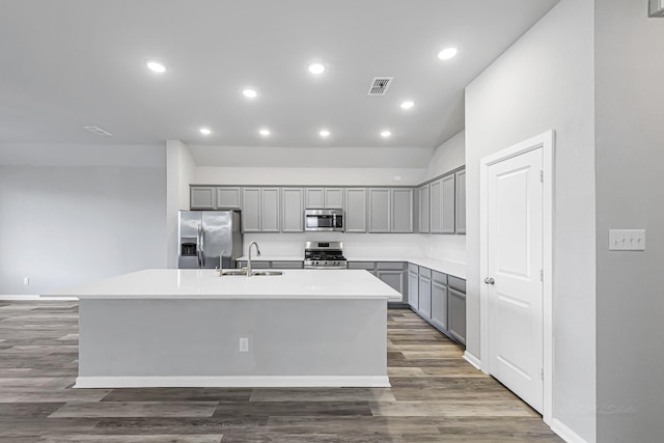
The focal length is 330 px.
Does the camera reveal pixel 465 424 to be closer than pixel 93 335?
Yes

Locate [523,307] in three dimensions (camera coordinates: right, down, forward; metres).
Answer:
(1.52, 0.68, 2.62)

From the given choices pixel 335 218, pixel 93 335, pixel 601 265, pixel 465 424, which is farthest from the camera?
pixel 335 218

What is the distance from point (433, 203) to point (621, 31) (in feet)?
11.6

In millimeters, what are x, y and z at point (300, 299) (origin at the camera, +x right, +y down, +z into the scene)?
(-265, 651, 2752)

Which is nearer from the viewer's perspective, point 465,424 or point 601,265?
point 601,265

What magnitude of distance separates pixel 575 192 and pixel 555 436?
163 cm

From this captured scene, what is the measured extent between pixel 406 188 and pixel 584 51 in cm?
417

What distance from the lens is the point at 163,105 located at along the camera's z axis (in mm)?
4137

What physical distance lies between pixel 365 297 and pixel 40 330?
474 centimetres

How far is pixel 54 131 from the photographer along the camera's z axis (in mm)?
5070

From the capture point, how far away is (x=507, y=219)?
9.29ft

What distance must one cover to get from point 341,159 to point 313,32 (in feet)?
11.1

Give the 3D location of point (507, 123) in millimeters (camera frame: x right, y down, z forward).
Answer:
(1523, -845, 2852)

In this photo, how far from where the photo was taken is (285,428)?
2283 mm

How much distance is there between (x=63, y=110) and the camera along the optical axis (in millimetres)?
4277

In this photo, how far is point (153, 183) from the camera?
21.1 feet

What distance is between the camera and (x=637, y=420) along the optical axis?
6.42ft

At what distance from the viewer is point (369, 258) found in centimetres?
599

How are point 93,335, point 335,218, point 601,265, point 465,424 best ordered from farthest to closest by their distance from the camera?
point 335,218, point 93,335, point 465,424, point 601,265

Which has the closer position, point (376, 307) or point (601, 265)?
point (601, 265)

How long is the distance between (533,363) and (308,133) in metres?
4.09

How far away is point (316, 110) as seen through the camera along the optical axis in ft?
14.2
